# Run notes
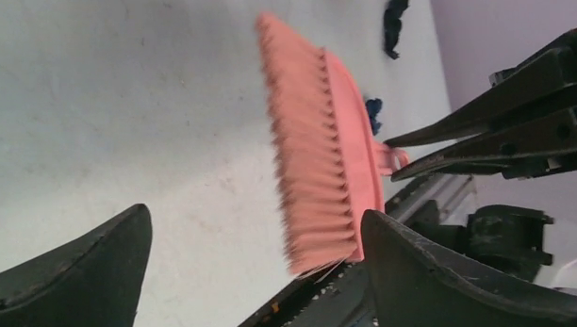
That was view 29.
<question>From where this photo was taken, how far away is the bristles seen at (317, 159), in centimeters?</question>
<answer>20.3</answer>
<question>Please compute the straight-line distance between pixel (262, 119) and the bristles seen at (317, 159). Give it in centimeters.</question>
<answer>15.7</answer>
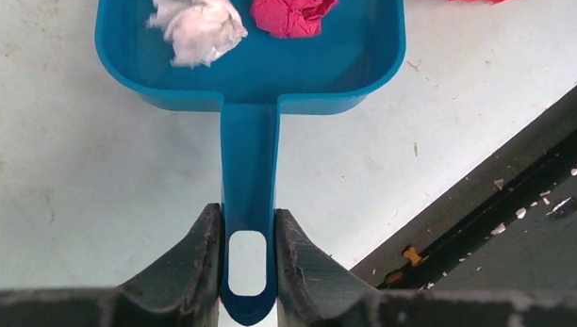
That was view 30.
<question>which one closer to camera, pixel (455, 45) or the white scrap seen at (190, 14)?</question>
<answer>white scrap seen at (190, 14)</answer>
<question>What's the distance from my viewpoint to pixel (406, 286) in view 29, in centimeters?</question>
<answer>10.4</answer>
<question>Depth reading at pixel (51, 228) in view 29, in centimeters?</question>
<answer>20.9</answer>
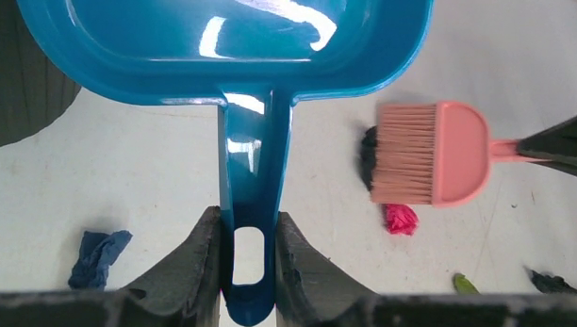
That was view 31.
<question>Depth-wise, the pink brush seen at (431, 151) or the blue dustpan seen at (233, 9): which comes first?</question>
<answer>blue dustpan</answer>
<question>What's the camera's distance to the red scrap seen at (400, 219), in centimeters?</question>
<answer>43.3</answer>
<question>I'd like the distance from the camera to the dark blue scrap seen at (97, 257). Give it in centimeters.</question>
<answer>27.8</answer>
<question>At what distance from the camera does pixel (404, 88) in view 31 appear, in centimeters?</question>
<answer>52.4</answer>
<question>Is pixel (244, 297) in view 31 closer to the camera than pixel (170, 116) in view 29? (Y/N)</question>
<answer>Y</answer>
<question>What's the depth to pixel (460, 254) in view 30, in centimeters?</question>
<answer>20.2</answer>
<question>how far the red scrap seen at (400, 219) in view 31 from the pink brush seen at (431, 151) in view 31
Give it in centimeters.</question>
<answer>7.7</answer>
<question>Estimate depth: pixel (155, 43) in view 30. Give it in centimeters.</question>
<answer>15.6</answer>
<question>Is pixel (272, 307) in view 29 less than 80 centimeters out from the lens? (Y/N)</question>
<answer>Y</answer>
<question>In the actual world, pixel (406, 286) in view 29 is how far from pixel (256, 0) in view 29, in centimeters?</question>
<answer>31.5</answer>
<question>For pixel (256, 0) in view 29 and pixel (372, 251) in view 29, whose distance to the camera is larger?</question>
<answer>pixel (256, 0) in view 29</answer>
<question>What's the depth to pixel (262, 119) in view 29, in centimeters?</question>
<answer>35.1</answer>
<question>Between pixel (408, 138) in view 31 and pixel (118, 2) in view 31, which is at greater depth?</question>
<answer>pixel (408, 138) in view 31</answer>
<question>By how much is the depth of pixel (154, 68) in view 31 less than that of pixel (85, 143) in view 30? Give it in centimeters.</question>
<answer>6.9</answer>
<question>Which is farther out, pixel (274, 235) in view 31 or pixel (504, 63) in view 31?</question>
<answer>pixel (504, 63) in view 31</answer>
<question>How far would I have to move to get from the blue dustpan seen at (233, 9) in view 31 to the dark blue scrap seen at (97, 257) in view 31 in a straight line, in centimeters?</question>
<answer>22.5</answer>
